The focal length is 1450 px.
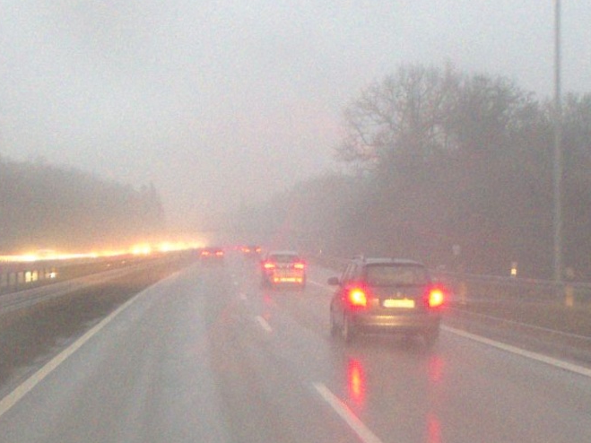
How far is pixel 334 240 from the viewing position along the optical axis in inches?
925

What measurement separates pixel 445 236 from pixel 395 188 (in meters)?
1.09

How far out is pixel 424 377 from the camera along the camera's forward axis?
2336cm

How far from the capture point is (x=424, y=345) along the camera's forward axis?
23.6 meters

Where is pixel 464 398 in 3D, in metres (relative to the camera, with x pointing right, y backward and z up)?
(2.69, -23.37, -2.71)

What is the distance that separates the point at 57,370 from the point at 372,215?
6909 mm

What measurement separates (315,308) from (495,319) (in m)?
2.90

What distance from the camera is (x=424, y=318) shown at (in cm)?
2347

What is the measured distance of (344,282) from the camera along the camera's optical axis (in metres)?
23.5

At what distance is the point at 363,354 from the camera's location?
2351 cm

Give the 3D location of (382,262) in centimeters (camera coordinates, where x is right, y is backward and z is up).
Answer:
(140, -2365, -64)

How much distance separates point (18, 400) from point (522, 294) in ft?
132

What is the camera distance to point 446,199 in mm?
23650

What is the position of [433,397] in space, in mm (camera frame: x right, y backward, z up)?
(2218, -23412, -2707)

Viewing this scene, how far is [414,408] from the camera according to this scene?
23522mm

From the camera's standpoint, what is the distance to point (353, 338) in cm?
2366
